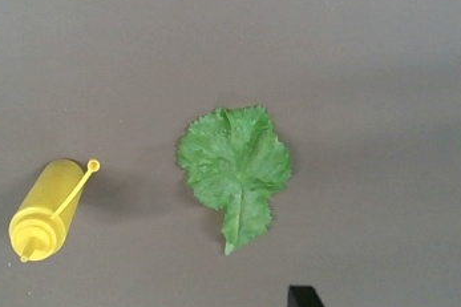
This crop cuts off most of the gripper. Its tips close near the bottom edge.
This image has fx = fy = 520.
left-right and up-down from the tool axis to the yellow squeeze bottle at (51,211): 9 centimeters left / 6 centimeters down
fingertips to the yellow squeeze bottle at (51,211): 28 centimeters
